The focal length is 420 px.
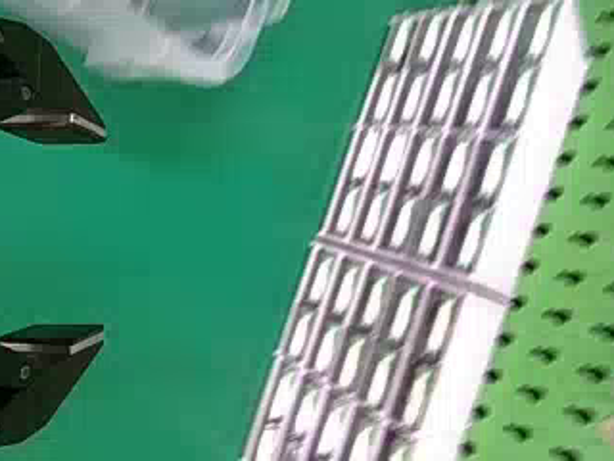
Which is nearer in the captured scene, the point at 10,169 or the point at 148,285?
the point at 10,169

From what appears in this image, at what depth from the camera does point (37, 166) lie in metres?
0.32

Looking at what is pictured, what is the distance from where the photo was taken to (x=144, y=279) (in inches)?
15.96

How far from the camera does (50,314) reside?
1.133 ft

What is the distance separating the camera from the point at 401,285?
48.4 cm

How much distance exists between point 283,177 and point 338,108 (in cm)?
13.0

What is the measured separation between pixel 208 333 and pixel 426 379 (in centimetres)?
24.7

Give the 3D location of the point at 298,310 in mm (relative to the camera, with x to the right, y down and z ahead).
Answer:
(-12, 107, 560)

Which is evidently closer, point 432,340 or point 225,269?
point 432,340

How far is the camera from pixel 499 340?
55.5 centimetres

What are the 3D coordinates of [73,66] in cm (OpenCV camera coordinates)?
(-18.6, -13.1, 31.9)

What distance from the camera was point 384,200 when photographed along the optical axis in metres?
0.53

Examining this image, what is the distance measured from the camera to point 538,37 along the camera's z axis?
45.9cm

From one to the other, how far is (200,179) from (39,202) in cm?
15.3

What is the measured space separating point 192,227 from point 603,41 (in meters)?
0.58

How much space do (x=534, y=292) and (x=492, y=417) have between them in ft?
0.55

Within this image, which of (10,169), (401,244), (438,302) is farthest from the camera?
(401,244)

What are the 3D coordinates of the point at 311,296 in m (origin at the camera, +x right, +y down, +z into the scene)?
(0.006, 0.088, 0.553)

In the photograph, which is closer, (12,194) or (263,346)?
(12,194)

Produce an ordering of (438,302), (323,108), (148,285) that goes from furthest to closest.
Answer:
(323,108) > (438,302) > (148,285)

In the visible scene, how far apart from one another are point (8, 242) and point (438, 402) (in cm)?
43.4

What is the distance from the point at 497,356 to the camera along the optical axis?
549mm

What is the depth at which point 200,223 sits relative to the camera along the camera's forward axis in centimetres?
44.0
